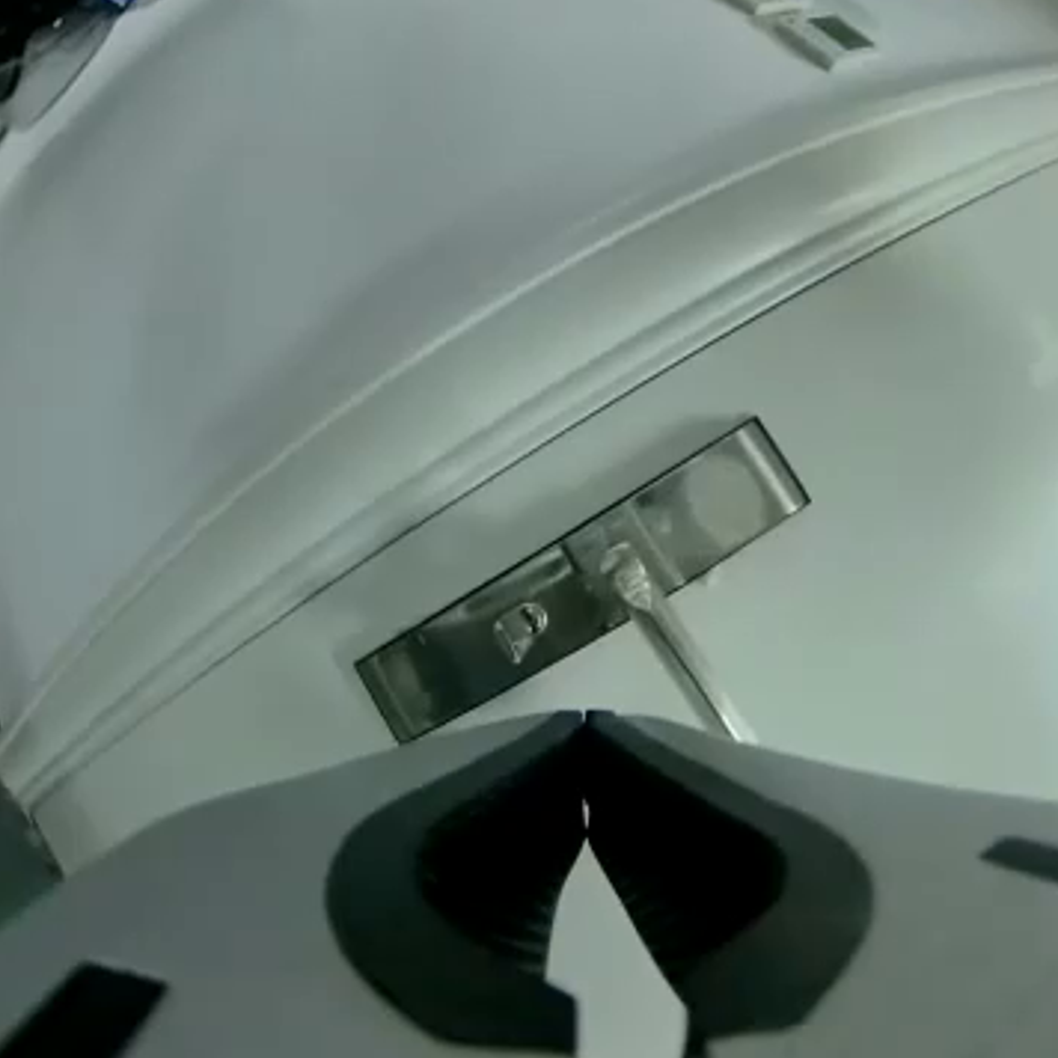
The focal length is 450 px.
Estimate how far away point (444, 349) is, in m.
0.284
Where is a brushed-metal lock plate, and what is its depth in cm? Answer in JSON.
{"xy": [714, 503], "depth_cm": 27.9}
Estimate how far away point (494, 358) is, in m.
0.287
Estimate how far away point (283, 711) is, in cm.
30.1
